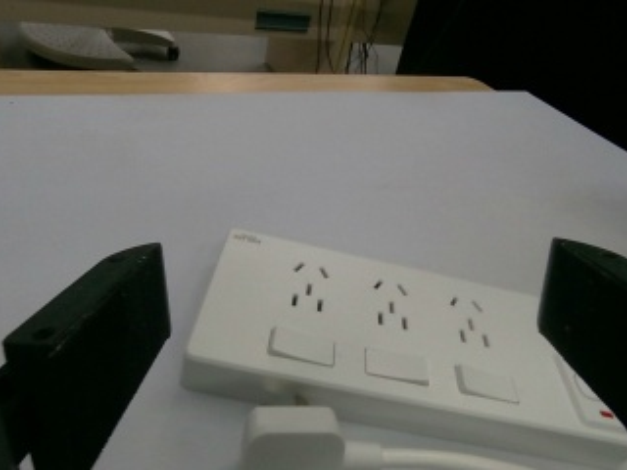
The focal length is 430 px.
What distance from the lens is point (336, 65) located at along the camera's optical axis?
1678 mm

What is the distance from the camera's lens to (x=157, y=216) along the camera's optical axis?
26.6 centimetres

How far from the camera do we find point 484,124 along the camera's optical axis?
52.1 cm

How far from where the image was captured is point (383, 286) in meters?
0.23

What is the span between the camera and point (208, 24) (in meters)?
1.35

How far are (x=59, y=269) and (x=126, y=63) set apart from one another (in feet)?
5.06

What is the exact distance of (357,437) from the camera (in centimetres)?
18.8

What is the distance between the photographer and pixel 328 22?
1.54 m

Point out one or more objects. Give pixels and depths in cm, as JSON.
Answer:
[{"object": "strip", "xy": [404, 343], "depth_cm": 20.5}, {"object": "plug", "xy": [294, 437], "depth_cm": 15.0}]

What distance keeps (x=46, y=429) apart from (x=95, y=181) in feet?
0.82

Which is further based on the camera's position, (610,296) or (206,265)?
(206,265)

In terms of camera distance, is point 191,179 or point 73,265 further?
point 191,179

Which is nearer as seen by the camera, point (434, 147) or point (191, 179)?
point (191, 179)

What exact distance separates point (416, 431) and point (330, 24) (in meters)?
1.61

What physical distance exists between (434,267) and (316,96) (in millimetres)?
260

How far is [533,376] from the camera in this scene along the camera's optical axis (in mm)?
208

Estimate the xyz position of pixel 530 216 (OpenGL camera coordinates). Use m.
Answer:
(0.190, 0.016, -0.375)

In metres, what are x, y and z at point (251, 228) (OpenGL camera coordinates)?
(-0.040, 0.005, -0.278)
